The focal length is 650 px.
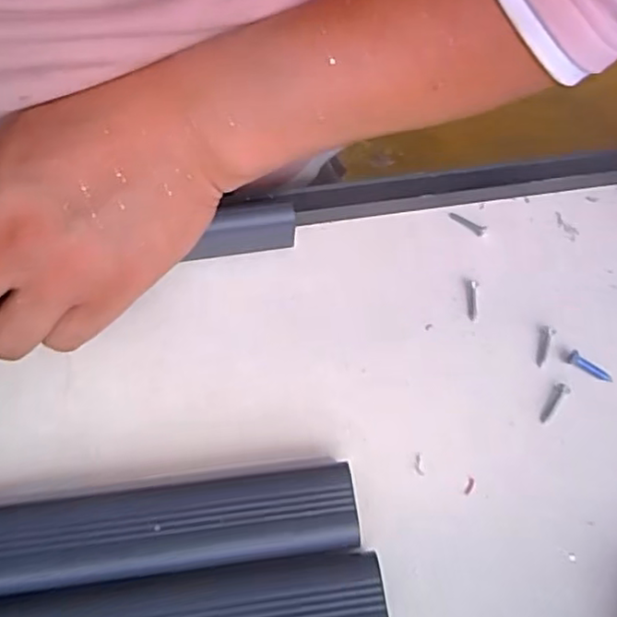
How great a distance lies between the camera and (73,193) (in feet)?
0.76

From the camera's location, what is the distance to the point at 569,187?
0.34 m

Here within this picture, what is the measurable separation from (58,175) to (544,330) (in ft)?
0.71

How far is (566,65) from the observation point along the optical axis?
0.864ft

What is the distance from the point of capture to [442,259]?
319 millimetres

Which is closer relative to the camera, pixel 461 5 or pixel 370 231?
pixel 461 5

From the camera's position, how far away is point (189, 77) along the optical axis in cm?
24.2

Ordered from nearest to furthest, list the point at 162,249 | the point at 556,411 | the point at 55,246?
1. the point at 55,246
2. the point at 162,249
3. the point at 556,411

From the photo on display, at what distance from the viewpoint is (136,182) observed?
9.48 inches

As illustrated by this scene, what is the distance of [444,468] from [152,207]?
154 mm

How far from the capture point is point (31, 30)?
22.1 cm

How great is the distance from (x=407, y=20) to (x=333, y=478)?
180 millimetres

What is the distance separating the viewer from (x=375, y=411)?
28.0cm

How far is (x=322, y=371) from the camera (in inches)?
11.44

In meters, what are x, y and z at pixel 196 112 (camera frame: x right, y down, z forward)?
(-0.044, -0.078, 0.243)

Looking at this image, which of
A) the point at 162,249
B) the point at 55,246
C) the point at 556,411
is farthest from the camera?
the point at 556,411

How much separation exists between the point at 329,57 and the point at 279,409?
0.15 meters

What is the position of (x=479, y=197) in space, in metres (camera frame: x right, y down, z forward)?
(0.090, -0.061, 0.339)

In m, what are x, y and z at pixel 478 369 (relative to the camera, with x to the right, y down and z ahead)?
(0.073, 0.023, 0.292)

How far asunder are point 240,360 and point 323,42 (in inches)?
5.55

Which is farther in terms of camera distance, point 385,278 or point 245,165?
point 385,278

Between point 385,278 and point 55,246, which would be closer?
point 55,246

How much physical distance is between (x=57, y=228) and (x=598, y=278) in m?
0.25
